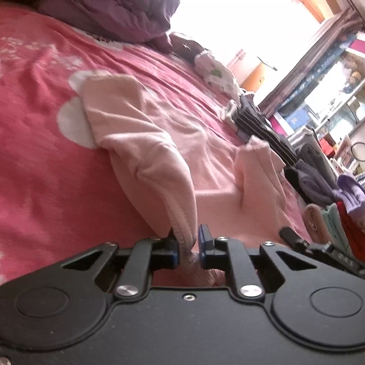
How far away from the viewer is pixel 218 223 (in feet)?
0.732

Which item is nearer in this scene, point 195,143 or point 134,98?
point 134,98

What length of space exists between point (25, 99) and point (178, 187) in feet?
0.693

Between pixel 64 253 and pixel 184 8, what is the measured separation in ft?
11.309

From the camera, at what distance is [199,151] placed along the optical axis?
301 millimetres

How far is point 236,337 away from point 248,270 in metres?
0.032

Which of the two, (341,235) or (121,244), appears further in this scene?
(341,235)

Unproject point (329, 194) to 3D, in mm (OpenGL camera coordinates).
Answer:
(426, -35, -500)

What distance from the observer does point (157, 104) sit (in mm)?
334

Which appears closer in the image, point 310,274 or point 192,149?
point 310,274

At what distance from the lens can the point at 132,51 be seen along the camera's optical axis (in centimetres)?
50.0

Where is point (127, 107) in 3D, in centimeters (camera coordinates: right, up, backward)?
(-6.9, 9.4, -24.4)

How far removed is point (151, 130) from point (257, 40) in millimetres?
3519

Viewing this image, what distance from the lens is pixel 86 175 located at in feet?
0.616

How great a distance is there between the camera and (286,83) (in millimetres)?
1863

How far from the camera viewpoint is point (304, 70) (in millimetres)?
1697

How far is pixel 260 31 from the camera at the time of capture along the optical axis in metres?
2.524
